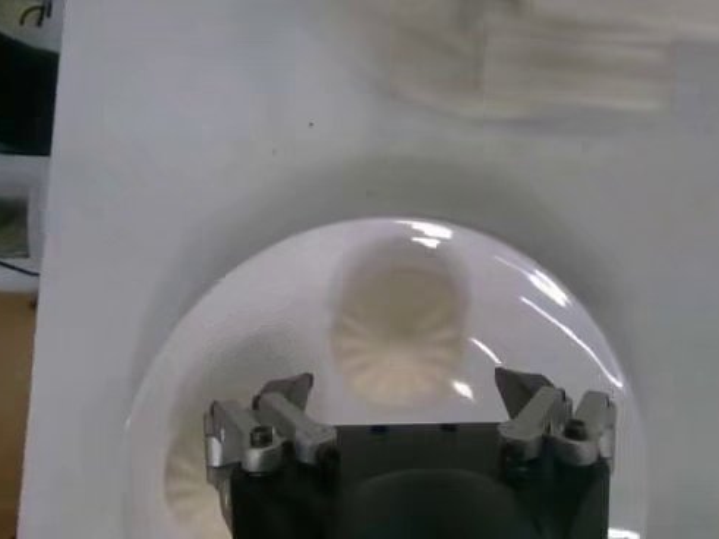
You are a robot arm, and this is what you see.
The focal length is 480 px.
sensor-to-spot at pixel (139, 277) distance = 0.31 metres
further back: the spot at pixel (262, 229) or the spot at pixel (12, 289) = The spot at pixel (12, 289)
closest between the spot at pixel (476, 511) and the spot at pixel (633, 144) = The spot at pixel (476, 511)
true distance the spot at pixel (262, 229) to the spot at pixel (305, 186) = 0.04 metres
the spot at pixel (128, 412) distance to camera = 0.30 metres
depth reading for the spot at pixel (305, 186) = 0.32 metres
